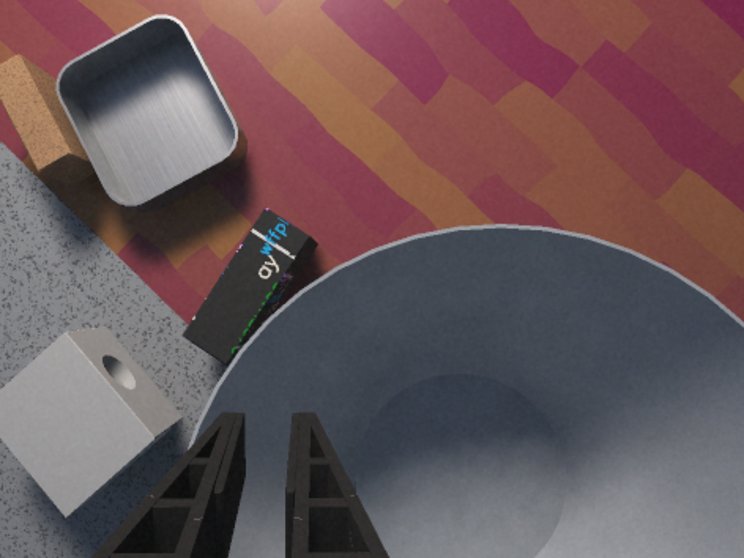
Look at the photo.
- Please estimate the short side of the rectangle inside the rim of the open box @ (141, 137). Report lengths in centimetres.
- approximately 6.6 cm
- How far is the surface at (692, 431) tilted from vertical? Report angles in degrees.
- approximately 36°
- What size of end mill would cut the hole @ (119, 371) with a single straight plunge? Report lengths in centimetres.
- approximately 2.1 cm
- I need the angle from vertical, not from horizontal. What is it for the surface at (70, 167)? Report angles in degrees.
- approximately 0°
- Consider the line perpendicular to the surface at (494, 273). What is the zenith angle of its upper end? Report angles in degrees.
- approximately 55°
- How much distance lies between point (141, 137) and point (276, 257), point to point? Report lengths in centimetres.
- approximately 10.8 cm
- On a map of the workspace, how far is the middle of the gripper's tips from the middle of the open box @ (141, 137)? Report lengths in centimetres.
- approximately 14.4 cm
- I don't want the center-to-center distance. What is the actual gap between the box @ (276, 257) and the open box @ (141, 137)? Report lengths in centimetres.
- approximately 3.4 cm
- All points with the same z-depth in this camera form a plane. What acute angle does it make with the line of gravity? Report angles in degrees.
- approximately 89°
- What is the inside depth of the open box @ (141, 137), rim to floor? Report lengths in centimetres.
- approximately 2.2 cm
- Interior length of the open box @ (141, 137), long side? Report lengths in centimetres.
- approximately 7.4 cm
